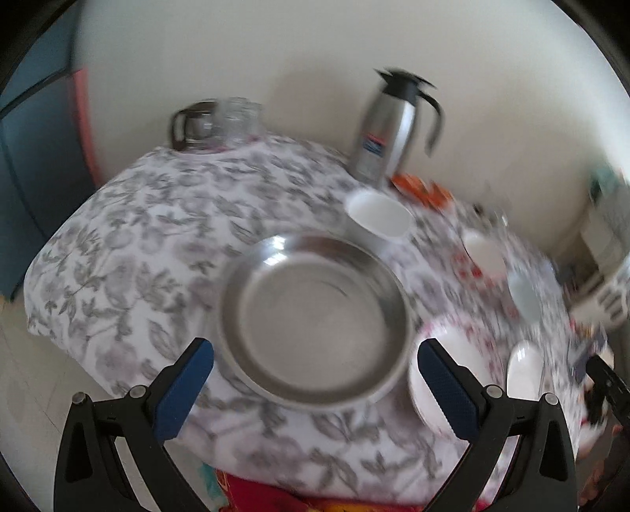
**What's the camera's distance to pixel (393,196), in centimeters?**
It's 50.0 cm away.

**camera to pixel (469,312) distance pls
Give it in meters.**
The depth is 0.341 m.

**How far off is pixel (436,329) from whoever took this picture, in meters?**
Estimated at 0.294 m.

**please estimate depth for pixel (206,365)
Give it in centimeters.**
The depth is 9.7 cm.

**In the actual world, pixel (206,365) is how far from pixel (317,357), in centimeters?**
Approximately 18.3 cm.

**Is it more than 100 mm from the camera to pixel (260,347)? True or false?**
True

